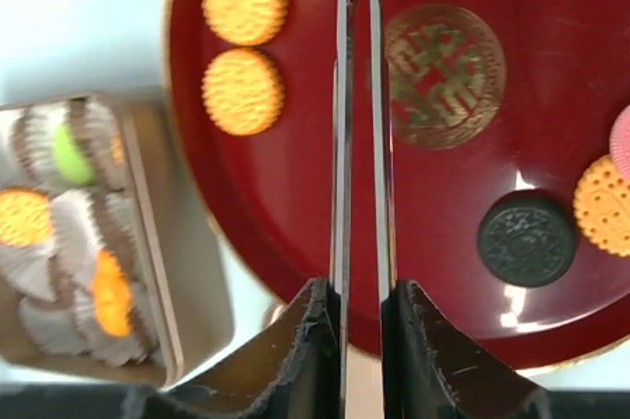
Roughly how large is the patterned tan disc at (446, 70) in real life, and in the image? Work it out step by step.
Physical size ≈ 6.8 cm
Opposite edges: (440, 4), (454, 146)
Size in the image = √((454 − 440)² + (146 − 4)²) = 143 px
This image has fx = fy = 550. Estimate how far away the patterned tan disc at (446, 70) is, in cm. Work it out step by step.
Depth = focal length × physical size ÷ size in the image = 550 × 6.8 ÷ 143 = 26.2 cm
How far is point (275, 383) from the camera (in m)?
0.081
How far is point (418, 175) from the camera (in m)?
0.286
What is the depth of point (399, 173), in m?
0.290
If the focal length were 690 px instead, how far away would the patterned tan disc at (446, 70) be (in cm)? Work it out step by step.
Depth = focal length × physical size ÷ size in the image = 690 × 6.8 ÷ 143 = 32.8 cm
